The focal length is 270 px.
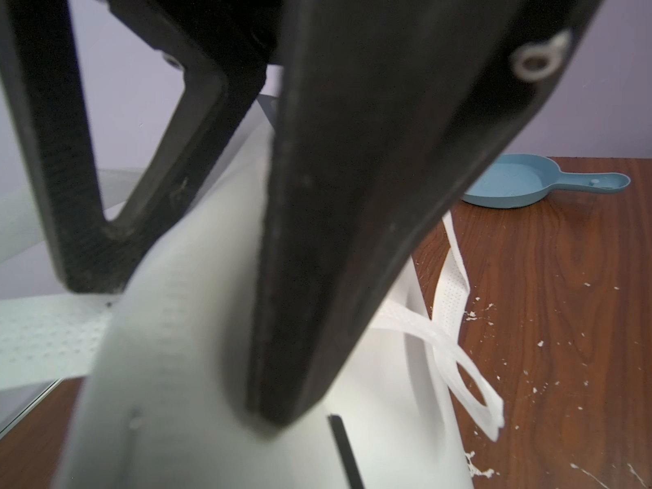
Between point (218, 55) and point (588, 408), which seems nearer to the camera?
point (218, 55)

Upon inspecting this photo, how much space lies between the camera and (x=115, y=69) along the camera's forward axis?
412 millimetres

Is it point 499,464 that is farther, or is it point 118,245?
point 499,464

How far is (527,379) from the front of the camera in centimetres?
25.4

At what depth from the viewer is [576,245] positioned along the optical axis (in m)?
0.356

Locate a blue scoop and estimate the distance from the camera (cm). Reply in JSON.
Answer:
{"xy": [523, 186], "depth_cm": 45.7}

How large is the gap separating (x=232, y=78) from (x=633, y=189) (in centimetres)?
56.9

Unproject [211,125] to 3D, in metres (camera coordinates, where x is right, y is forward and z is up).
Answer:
(-0.031, 0.076, 0.030)

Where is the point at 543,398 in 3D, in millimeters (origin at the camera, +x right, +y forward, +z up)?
(195, 240, -129)

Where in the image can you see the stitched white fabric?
[166, 338]

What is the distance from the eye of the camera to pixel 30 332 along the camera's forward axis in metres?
0.060

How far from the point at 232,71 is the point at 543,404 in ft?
1.059

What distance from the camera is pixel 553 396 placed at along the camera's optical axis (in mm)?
239

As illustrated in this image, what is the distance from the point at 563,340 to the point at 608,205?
24.1 cm

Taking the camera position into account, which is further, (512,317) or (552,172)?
(552,172)

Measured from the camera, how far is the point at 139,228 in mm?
68

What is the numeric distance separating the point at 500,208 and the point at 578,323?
19.8 centimetres

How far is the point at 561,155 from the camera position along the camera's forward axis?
0.533 meters

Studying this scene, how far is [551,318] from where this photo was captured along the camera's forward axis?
292 mm
